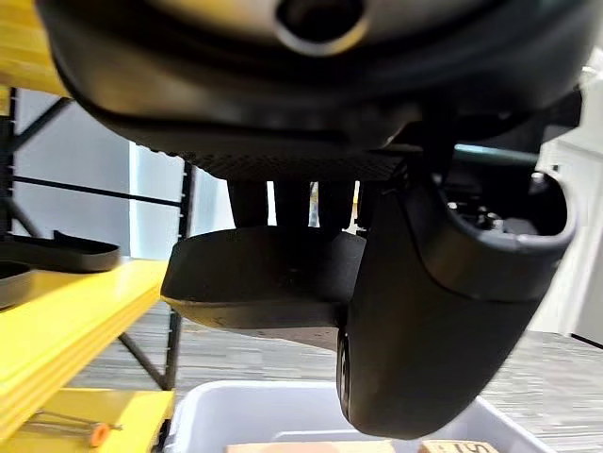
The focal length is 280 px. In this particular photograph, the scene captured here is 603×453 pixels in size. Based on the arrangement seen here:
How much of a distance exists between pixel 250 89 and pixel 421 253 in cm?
4.7

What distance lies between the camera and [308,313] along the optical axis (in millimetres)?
104

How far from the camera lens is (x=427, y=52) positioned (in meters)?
0.046

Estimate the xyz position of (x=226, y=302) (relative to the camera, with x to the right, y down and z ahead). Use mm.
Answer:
(-32, 24, 106)

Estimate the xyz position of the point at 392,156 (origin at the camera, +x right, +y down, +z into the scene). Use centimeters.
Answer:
(2.0, -2.1, 7.3)

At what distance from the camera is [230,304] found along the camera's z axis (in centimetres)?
10.6

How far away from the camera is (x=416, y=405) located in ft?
0.275

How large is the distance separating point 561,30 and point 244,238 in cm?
10.8

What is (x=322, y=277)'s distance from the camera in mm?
107

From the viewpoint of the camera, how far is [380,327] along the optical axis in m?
0.077

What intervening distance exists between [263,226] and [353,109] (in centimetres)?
8.0

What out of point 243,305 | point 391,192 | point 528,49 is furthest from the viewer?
point 243,305

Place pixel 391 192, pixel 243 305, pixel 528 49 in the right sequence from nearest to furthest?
1. pixel 528 49
2. pixel 391 192
3. pixel 243 305

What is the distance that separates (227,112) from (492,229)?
5.7cm

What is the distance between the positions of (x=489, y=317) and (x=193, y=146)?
0.077m

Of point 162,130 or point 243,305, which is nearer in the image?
point 162,130

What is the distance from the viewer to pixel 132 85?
0.052 meters

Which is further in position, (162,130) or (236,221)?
(236,221)

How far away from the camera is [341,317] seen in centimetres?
10.3

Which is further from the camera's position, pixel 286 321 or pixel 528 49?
pixel 286 321

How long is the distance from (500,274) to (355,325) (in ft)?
0.144

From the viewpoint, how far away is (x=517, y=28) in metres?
0.044

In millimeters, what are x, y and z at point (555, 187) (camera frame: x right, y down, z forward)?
(52, -11, 61)
